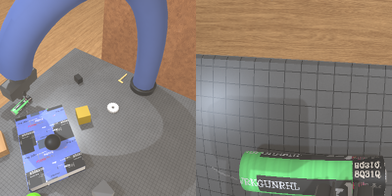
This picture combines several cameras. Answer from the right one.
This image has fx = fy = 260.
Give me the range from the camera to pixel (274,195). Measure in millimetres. 144
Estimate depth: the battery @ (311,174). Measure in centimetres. 12
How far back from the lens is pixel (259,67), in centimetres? 13
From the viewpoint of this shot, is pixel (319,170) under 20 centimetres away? Yep.
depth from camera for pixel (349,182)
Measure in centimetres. 11
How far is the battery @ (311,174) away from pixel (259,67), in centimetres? 6
